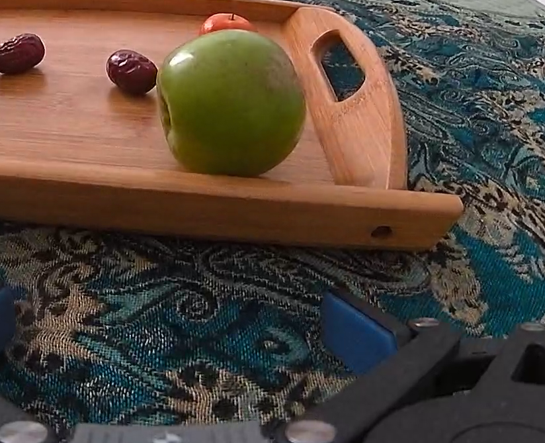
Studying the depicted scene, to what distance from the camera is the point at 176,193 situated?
0.529 ft

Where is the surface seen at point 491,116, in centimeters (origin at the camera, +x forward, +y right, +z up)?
(30.7, 15.2, 6.6)

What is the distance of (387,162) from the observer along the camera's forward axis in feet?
0.63

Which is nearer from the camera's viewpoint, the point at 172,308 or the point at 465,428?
the point at 465,428

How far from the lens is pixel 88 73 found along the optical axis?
258mm

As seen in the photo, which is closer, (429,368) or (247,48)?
(429,368)

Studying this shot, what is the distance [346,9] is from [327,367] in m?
0.41

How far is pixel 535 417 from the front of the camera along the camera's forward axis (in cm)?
6.2

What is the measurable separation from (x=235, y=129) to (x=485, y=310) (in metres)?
0.12

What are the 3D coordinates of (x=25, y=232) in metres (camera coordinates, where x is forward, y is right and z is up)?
(0.167, -0.091, -0.005)

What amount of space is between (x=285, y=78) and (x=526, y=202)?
0.499ft

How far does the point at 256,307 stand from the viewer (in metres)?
0.16

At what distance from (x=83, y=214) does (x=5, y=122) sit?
8.6cm

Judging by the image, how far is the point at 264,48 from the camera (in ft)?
0.56

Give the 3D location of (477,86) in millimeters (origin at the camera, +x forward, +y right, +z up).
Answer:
(348, 162, 97)

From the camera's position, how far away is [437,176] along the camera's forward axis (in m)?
0.23

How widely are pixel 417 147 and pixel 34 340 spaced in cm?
20.4

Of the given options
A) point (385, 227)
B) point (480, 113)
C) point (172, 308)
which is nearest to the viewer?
point (172, 308)

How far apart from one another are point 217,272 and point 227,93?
0.202ft

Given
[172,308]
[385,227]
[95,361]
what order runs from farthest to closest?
[385,227]
[172,308]
[95,361]

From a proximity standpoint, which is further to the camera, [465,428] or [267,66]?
[267,66]

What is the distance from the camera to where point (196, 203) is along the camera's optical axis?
0.17 m

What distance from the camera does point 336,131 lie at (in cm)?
23.2
